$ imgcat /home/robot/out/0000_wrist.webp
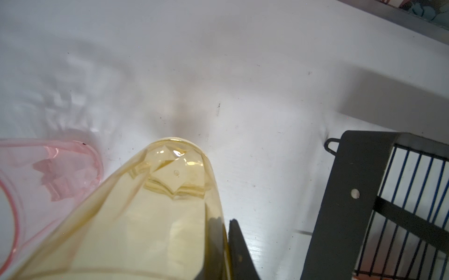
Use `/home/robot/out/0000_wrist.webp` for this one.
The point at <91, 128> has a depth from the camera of 17.0cm.
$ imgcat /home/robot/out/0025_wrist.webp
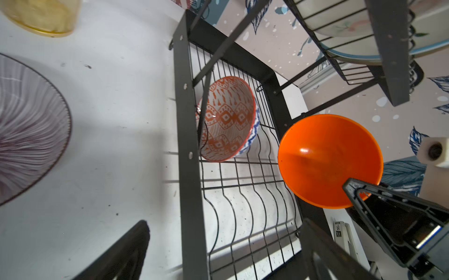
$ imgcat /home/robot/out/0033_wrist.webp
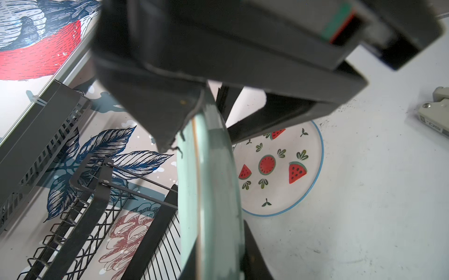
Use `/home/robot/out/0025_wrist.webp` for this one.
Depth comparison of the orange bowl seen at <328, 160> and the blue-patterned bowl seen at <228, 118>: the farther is the blue-patterned bowl.
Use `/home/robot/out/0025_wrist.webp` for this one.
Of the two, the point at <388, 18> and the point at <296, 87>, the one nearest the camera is the point at <388, 18>.
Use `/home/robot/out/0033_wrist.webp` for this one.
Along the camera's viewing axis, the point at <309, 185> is 23.7cm out.
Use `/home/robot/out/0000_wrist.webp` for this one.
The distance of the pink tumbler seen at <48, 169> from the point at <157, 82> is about 14.8cm.
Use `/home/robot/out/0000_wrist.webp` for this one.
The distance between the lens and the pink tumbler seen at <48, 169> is 17.0cm.
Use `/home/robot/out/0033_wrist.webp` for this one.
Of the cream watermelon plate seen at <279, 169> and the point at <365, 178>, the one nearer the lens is the point at <365, 178>.
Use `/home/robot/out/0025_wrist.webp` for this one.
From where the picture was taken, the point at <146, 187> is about 19.6cm away.
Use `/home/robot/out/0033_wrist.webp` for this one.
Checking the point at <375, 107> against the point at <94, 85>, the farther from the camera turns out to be the point at <94, 85>.
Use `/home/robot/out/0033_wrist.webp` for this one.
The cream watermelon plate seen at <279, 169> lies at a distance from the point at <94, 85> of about 55.9cm.
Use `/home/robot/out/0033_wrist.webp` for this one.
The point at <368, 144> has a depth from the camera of 23.2cm.
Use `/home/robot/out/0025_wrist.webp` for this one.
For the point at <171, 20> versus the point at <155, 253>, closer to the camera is the point at <155, 253>.
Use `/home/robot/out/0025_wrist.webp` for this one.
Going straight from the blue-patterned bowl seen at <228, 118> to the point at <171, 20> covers 25.8cm.
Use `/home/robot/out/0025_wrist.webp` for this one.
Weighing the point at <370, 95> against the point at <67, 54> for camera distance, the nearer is the point at <67, 54>.
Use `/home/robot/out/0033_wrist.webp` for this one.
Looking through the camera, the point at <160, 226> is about 43.4cm away.
